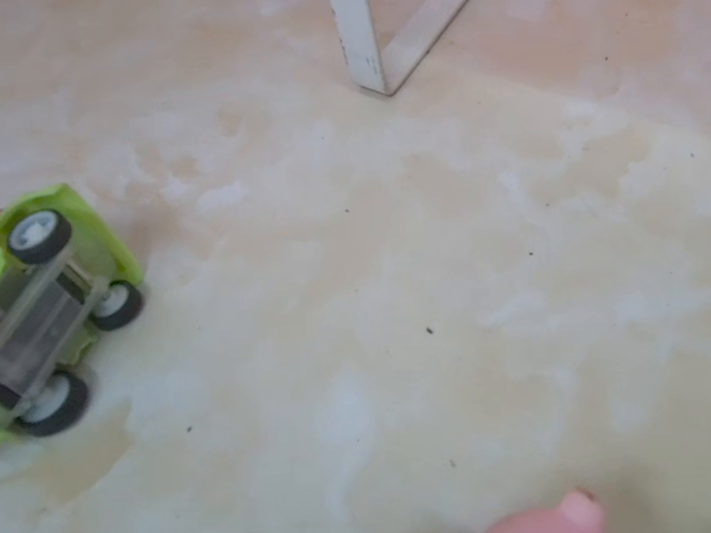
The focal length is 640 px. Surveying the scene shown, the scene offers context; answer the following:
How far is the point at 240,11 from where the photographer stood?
0.754 ft

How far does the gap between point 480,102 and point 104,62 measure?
123 mm

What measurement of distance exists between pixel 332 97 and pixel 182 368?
86 millimetres

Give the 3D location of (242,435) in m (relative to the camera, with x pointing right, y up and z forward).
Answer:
(-0.021, -0.032, 0.140)

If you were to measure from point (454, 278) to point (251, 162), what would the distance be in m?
0.069

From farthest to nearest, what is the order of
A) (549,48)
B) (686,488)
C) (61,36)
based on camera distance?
(61,36) > (549,48) > (686,488)

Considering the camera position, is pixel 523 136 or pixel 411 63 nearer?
pixel 523 136

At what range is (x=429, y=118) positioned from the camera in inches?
7.16

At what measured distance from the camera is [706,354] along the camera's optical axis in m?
0.123

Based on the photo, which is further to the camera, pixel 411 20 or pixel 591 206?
pixel 411 20

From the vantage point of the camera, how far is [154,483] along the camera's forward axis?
140 millimetres

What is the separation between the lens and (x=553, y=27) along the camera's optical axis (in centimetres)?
19.3

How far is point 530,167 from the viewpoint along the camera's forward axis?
163mm

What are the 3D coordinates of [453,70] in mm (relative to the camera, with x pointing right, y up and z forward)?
(31, 56, 191)

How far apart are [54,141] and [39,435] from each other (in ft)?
0.295

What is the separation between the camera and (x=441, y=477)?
12.5cm

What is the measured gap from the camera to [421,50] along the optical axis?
7.80 inches

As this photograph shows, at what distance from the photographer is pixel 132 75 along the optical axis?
0.220m

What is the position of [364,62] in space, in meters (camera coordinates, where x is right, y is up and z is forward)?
(0.004, 0.054, 0.182)

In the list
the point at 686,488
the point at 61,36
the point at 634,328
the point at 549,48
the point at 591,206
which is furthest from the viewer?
the point at 61,36

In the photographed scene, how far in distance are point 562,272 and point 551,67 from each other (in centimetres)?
7.1

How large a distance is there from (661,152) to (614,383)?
0.066 m

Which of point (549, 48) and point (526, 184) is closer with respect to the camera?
point (526, 184)
